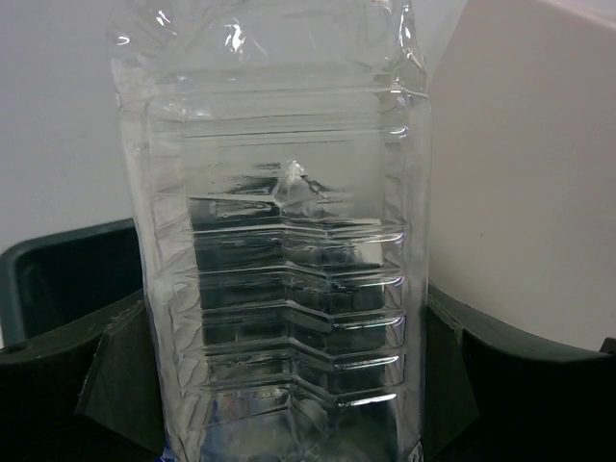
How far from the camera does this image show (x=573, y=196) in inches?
25.07

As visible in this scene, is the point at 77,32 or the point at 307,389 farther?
the point at 77,32

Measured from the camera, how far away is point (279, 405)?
0.107 metres

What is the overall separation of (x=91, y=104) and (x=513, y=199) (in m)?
0.714

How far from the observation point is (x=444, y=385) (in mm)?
74

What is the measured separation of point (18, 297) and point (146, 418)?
23.3 cm

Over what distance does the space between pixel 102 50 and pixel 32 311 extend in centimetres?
30.8

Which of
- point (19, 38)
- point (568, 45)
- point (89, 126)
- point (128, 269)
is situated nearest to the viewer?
point (128, 269)

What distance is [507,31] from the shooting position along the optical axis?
0.657 meters

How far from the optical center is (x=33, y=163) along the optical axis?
0.466 meters

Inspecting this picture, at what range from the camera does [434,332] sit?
0.084 meters

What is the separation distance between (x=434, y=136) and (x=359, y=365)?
0.803 meters

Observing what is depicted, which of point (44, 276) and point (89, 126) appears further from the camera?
point (89, 126)

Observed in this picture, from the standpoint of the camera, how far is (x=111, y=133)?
493 millimetres

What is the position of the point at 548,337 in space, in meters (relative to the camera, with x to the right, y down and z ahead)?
(0.461, 0.206, 0.727)

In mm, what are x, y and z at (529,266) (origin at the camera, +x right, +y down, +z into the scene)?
(423, 67, 725)

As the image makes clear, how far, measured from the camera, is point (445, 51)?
29.84 inches

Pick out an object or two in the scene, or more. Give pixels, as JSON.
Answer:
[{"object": "ribbed bottle", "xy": [290, 250]}]
